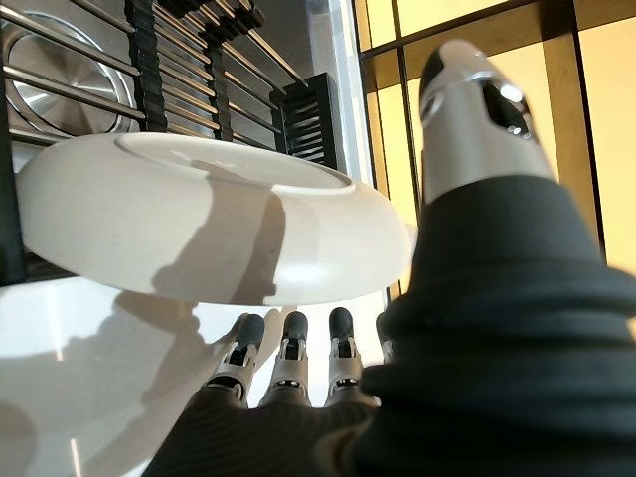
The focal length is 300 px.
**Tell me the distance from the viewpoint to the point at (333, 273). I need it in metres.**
About 0.106 metres from the camera.

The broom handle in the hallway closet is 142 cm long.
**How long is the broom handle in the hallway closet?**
The broom handle is 142 cm long.

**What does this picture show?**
My robotic hand is next to a white dish that is by a rack with metal rods and black parts.

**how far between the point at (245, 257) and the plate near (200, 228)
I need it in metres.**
They're about 0.016 metres apart.

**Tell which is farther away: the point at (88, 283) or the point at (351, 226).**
Looks like the point at (351, 226).

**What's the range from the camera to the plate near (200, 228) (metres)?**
The camera is 0.090 metres from the plate near (200, 228).

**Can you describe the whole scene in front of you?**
A smooth white dish sits beside a rack made of metal rods and black parts, with a round metal fitting visible behind the rods. My black and silver fingers are close to the dish, and their shadows fall across it and the glossy white surface. On the right there are pale yellow panels divided by dark lines.

